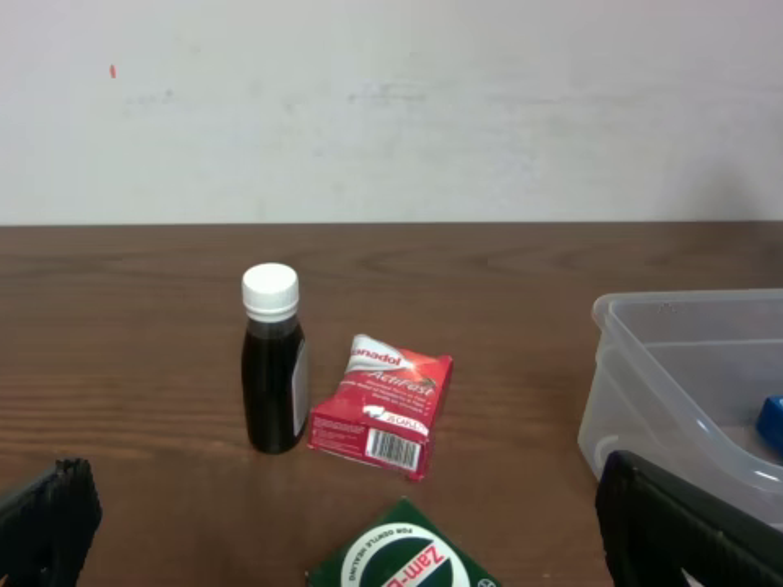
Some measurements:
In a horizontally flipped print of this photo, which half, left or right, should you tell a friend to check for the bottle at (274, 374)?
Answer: right
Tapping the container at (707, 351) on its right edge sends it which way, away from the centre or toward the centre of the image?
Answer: toward the centre
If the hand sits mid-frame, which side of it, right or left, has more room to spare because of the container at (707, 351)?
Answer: left
